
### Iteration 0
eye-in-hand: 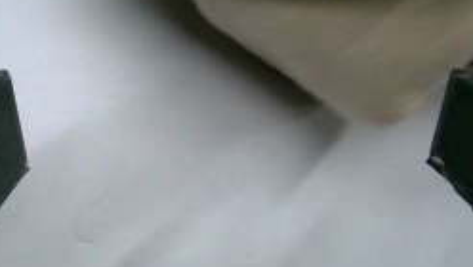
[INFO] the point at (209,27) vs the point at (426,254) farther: point at (209,27)
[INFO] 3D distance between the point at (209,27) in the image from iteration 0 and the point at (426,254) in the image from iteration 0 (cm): 13.4

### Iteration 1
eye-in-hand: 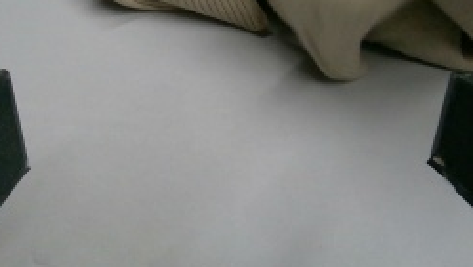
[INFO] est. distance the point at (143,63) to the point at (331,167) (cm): 10.0
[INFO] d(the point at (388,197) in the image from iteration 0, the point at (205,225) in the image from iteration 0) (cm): 7.2
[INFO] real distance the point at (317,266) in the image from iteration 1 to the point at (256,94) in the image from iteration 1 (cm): 8.9

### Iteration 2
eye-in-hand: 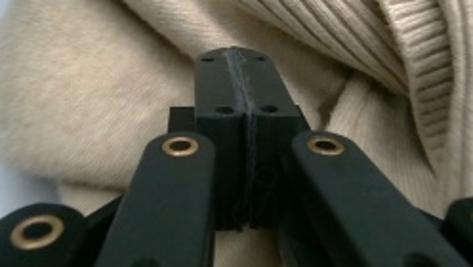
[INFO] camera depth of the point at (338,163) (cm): 7.6
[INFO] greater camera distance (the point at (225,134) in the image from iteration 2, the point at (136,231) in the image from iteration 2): point at (225,134) in the image from iteration 2

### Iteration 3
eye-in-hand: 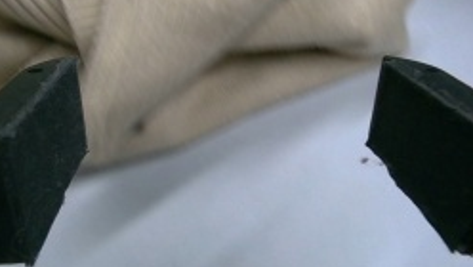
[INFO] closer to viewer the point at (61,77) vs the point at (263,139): point at (61,77)
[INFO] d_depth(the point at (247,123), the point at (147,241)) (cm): 4.1
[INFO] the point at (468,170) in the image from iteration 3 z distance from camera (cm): 7.9
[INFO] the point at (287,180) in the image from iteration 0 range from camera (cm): 15.4
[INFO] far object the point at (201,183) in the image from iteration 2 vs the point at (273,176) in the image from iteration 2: point at (273,176) in the image from iteration 2
